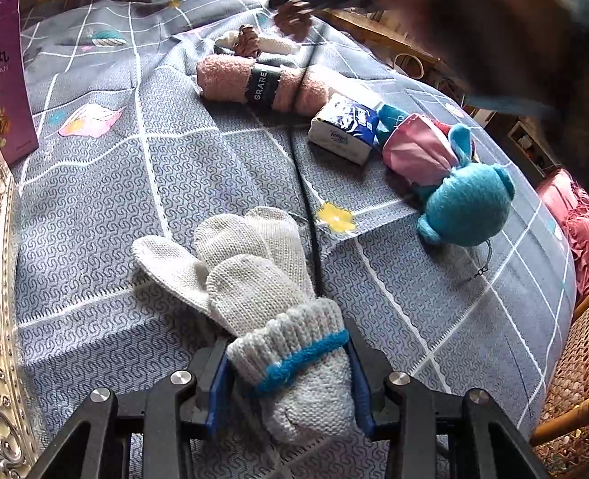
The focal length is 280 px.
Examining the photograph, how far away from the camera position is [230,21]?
336 millimetres

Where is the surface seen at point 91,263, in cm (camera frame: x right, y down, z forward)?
(-10.2, 1.1, 11.3)

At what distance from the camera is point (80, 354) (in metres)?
0.09

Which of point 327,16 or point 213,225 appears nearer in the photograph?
point 213,225

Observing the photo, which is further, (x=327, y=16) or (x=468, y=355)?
(x=327, y=16)

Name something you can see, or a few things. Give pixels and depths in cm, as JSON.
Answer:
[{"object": "rolled pink towel", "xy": [259, 85], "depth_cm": 21.8}, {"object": "grey patterned bedspread", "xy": [115, 225], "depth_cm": 12.8}, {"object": "tissue pack", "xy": [343, 128], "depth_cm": 20.9}, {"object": "pink dress", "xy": [420, 151], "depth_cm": 20.2}]

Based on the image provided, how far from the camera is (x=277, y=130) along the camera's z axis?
0.23 meters

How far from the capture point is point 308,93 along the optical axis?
0.23 meters

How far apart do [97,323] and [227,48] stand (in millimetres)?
333

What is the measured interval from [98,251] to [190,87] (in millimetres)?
175

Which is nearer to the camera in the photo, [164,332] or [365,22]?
[164,332]

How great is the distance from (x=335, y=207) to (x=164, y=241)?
11.2 cm

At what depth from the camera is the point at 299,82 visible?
22.3 centimetres

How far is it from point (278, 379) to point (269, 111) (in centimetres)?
23.0

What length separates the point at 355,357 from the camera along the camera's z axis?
0.09m

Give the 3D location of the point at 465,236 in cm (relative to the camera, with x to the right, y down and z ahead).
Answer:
(12.4, -0.3, 17.5)

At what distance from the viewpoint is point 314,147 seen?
22.6 cm

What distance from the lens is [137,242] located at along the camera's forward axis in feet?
0.39
